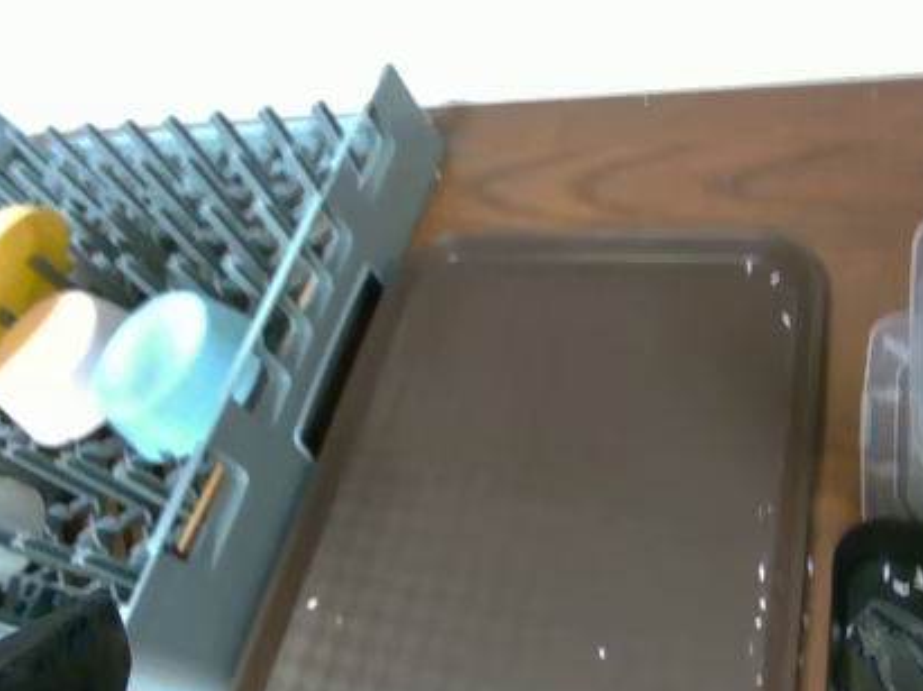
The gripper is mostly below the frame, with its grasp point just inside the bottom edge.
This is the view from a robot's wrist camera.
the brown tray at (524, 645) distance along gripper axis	0.23 m.
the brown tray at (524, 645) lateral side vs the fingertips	Right.
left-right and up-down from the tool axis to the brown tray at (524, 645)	0.02 m to the right and 0.22 m down.
